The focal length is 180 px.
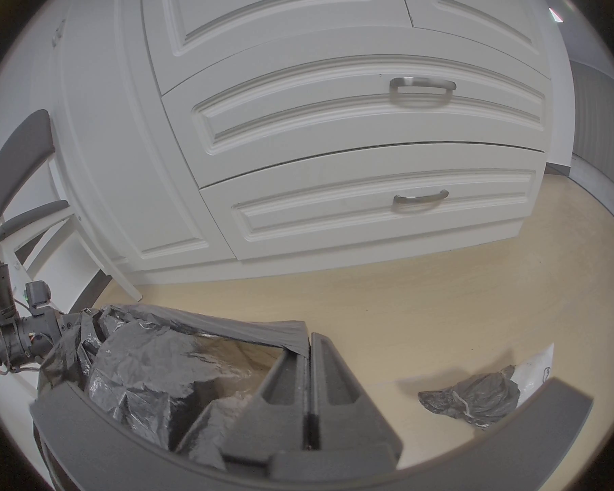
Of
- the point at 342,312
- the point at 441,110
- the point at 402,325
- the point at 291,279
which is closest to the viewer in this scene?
the point at 441,110

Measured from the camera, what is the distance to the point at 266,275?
450 millimetres

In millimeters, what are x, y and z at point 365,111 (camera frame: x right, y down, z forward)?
(83, -192, 207)

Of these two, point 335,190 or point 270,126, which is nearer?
point 270,126

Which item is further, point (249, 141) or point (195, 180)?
point (195, 180)

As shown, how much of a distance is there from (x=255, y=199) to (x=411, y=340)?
1.219 feet

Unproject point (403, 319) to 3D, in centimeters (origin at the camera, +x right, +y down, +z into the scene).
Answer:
(18.1, 13.7, 28.8)

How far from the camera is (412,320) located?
0.919ft

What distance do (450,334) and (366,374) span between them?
16.5 cm

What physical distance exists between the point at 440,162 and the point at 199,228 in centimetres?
49.2

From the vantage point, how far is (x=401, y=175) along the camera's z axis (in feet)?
0.866

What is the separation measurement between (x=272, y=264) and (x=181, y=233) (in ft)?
0.769

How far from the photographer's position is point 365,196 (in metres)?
0.293

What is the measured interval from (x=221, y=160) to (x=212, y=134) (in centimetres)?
4.5

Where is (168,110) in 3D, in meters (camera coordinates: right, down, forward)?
(-0.231, -0.225, 0.198)

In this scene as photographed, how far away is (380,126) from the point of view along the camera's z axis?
21.8 centimetres

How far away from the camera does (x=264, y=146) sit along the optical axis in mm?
247

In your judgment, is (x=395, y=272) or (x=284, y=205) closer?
(x=284, y=205)

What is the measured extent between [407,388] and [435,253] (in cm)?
31.8

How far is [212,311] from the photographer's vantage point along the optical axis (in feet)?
1.306

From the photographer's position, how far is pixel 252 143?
244 mm

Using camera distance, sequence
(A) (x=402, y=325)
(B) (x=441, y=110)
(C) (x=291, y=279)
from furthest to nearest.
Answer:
(C) (x=291, y=279), (A) (x=402, y=325), (B) (x=441, y=110)

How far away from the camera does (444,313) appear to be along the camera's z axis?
268 mm
